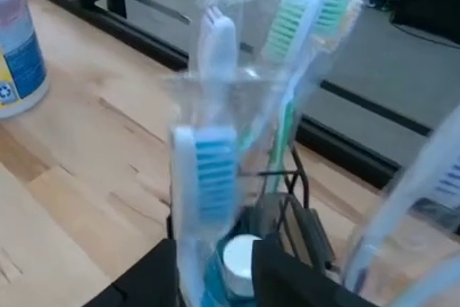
Which fits the blank to make this true, closer to or farther from: 'the wrapped blue-bristled toothbrush at column 197, row 172 is ___ the camera than the caddy at column 299, row 217'?
A: closer to
B: farther from

A

Leaving out the nearer of the wrapped blue-bristled toothbrush at column 197, row 172 and the caddy at column 299, row 217 to the camera, is the caddy at column 299, row 217 the one left?
A: yes
B: no

A

Numbering them 1 and 2 from the left in this photo, which gets number 1, the caddy at column 299, row 217 or the wrapped blue-bristled toothbrush at column 197, row 172?
A: the caddy
B: the wrapped blue-bristled toothbrush

B

From the camera's view, is it untrue that the caddy at column 299, row 217 is not to the right of the wrapped blue-bristled toothbrush at column 197, row 172?
A: yes
B: no

A

